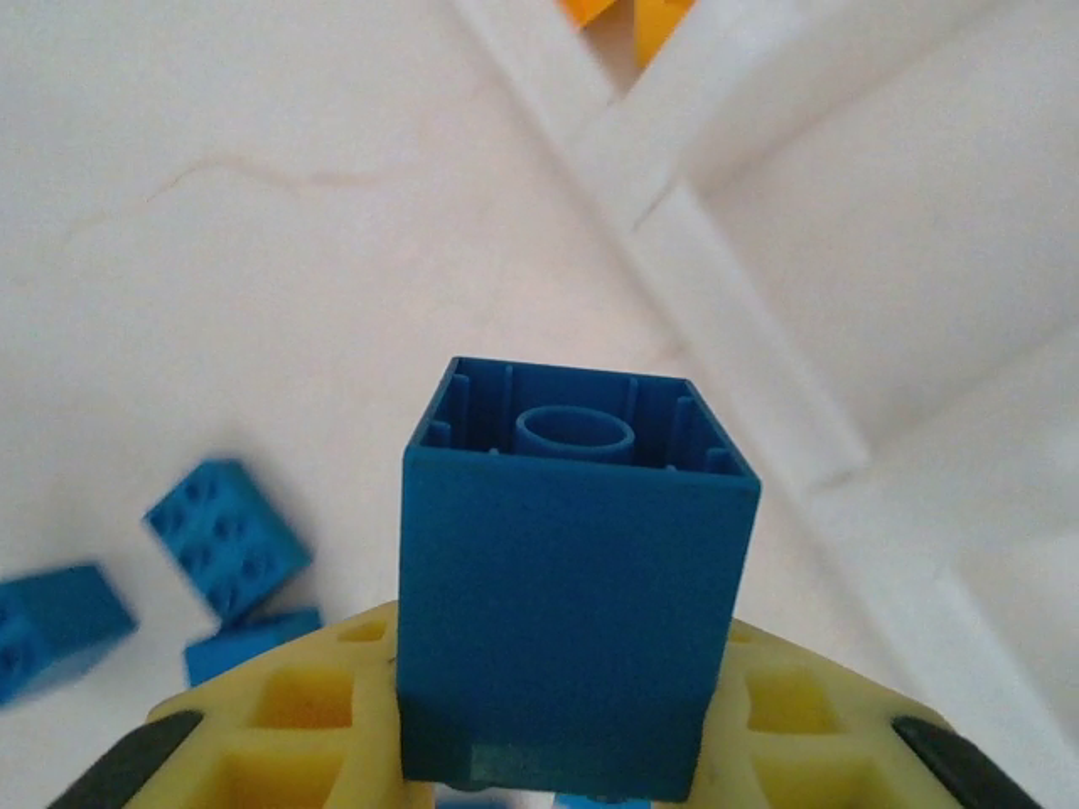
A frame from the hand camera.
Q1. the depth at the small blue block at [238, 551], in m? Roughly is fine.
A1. 0.22 m

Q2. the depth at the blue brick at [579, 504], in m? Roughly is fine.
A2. 0.06 m

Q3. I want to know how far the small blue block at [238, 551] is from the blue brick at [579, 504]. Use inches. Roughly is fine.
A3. 7 in

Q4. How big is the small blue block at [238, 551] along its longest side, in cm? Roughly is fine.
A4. 5 cm

